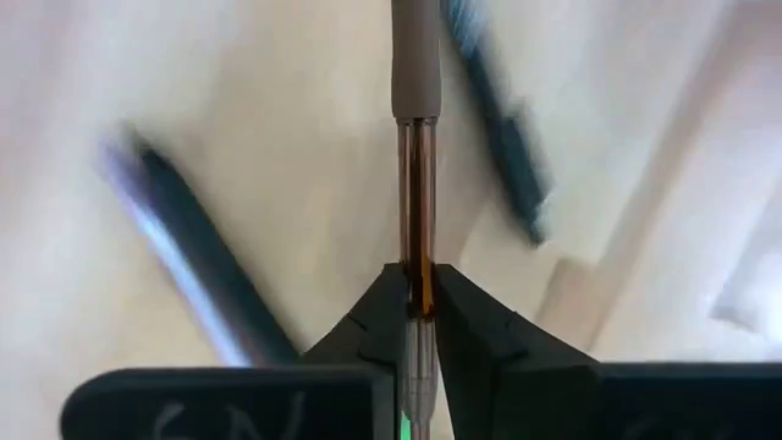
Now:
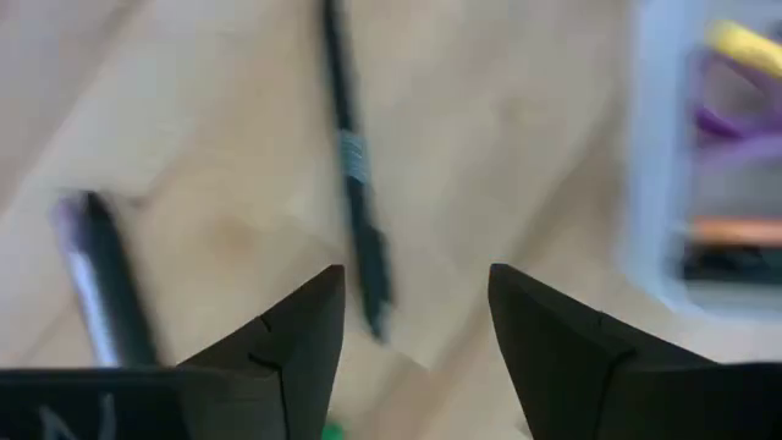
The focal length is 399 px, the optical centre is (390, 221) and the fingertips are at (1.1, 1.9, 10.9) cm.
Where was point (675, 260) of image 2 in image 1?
out of view
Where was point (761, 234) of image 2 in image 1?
out of view
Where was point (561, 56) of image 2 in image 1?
out of view
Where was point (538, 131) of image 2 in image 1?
out of view
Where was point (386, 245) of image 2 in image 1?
[526, 125]
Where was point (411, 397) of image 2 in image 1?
[581, 302]
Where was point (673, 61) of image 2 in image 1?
out of view
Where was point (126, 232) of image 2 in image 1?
[190, 170]
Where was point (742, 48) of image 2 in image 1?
out of view
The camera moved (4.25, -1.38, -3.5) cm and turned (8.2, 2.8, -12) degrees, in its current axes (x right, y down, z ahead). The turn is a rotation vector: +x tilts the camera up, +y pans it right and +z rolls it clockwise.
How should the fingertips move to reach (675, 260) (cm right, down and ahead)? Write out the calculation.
Match in image 1: out of view, so can't triangulate
Estimated depth ≈ 15.7 cm
Right of the camera ≈ 11.4 cm
Down from the camera ≈ 1.6 cm
Offset = (right, down, depth) - fingertips = (11.4, 1.6, 15.7) - (1.1, 1.9, 10.9) = (10.3, -0.3, 4.8) cm
Between the fingers? no
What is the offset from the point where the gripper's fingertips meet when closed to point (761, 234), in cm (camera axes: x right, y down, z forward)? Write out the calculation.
Match in image 1: out of view, so can't triangulate
Estimated depth ≈ 15.7 cm
Right of the camera ≈ 14.8 cm
Down from the camera ≈ 0.5 cm
Offset = (right, down, depth) - fingertips = (14.8, 0.5, 15.7) - (1.1, 1.9, 10.9) = (13.7, -1.4, 4.8) cm
Between the fingers? no
